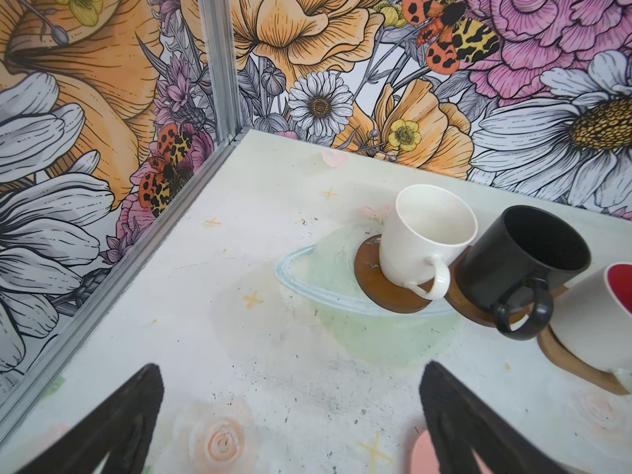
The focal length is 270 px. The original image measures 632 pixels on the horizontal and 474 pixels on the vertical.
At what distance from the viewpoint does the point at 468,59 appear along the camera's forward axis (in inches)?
16.16

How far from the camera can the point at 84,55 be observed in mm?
257

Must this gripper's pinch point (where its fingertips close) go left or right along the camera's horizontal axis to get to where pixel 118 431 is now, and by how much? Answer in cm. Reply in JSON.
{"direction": "left", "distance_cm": 4.5}

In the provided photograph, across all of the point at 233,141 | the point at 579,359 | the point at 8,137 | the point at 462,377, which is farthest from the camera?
the point at 233,141

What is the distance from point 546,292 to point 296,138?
47.3 centimetres

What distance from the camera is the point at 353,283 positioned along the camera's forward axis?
1.174 feet

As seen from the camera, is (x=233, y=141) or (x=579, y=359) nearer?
(x=579, y=359)

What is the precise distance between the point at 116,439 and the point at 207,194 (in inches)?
15.37

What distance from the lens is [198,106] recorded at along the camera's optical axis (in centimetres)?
46.8

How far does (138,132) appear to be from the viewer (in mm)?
352

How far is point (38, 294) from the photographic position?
0.904ft

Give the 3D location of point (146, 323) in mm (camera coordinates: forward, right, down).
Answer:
(291, -195, 92)

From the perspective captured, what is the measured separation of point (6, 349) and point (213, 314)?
0.706ft

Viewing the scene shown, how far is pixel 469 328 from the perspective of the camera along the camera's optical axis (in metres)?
0.34

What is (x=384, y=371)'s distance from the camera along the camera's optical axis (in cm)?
29.8

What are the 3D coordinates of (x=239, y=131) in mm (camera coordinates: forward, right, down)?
(579, -174, -222)

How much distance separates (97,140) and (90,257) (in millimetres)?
143

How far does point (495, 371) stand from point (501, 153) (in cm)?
35.3

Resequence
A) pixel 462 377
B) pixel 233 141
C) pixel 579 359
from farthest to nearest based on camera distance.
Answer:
pixel 233 141 > pixel 579 359 > pixel 462 377

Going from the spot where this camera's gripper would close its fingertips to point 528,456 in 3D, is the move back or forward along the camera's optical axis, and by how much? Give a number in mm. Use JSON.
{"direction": "back", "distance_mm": 31}

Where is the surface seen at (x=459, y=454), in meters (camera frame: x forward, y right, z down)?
(0.085, 0.042, 0.060)

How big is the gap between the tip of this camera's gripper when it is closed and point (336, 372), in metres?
0.21

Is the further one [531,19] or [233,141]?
[233,141]

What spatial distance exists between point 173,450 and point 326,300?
0.20m

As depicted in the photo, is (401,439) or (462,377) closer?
(401,439)

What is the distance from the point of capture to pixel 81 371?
25.5 cm

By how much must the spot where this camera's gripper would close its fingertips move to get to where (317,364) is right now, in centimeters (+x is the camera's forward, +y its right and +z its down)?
(19.7, 0.9, 8.0)
